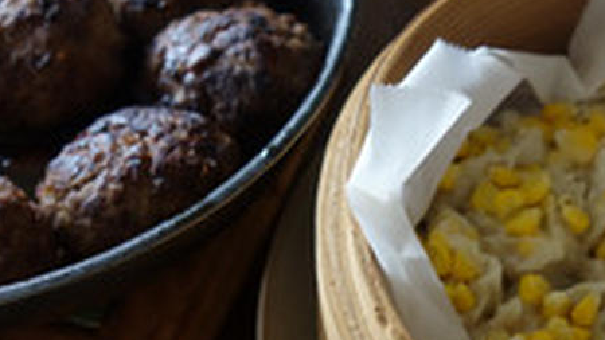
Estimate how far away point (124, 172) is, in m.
0.310
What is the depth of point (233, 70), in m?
0.338
